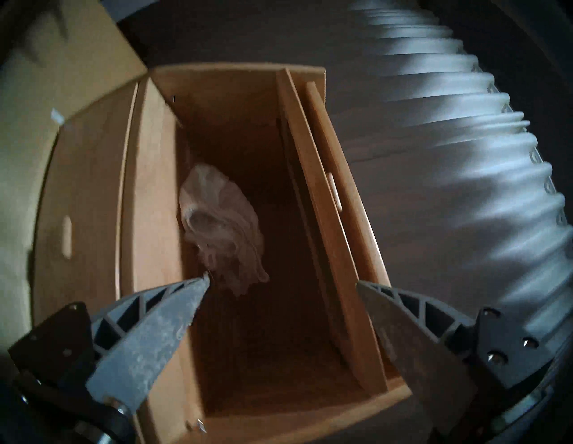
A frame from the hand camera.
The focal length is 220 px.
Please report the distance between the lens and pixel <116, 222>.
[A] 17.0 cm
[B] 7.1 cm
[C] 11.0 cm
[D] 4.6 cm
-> A
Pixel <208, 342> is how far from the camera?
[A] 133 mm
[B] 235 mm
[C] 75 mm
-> B
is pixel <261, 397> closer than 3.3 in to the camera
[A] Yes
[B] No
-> B
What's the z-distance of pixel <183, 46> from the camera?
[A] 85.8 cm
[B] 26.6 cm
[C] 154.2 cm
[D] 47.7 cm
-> C
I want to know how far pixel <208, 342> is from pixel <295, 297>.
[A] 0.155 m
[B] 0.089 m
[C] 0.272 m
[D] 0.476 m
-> C
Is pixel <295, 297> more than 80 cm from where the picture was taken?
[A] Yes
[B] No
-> B
